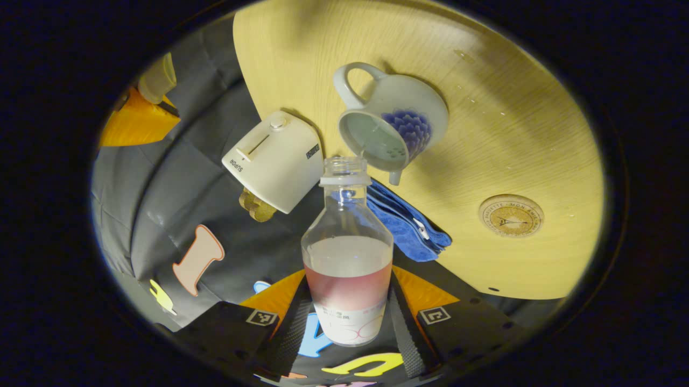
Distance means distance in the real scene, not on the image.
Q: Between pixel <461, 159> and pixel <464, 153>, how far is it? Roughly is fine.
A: 1 centimetre
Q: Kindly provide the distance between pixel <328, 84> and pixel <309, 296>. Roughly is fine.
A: 28 centimetres
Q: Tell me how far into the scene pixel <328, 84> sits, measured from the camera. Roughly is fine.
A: 19 centimetres
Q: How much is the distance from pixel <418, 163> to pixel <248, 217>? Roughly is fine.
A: 43 centimetres
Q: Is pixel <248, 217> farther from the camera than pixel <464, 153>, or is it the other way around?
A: pixel <248, 217>
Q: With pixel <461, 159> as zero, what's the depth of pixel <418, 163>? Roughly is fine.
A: 6 centimetres
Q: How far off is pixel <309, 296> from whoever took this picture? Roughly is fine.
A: 11 centimetres
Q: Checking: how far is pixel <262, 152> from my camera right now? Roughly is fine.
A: 25 centimetres
